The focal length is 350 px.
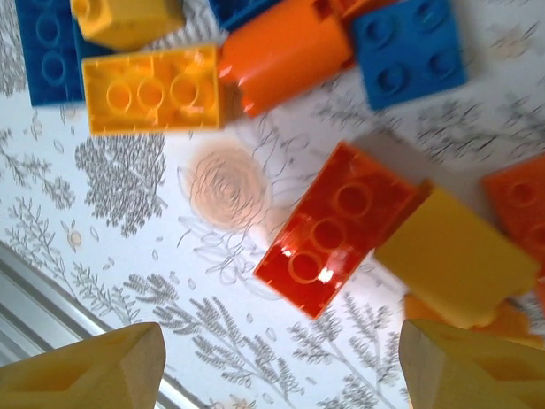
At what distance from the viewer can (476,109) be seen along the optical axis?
4.94 inches

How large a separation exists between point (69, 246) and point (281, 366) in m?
0.138

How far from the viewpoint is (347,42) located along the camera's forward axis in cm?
11.2

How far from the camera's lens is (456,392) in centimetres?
6.6

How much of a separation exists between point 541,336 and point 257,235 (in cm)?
12.2

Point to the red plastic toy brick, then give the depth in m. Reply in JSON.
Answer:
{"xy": [332, 227], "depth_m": 0.128}

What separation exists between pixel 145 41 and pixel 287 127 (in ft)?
0.253

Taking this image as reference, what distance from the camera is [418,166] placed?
0.444 feet

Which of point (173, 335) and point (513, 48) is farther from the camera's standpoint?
point (173, 335)

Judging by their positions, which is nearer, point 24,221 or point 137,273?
point 137,273

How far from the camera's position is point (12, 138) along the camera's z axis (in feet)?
0.653

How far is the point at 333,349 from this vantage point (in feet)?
0.525

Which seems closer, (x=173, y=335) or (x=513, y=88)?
(x=513, y=88)

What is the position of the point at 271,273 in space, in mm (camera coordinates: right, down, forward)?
(0, 28, 138)

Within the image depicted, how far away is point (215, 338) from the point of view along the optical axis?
0.180 m

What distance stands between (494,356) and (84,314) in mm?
211

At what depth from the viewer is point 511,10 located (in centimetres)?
11.7

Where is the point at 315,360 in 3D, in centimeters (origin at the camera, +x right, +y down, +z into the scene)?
(2.1, 7.5, 16.4)
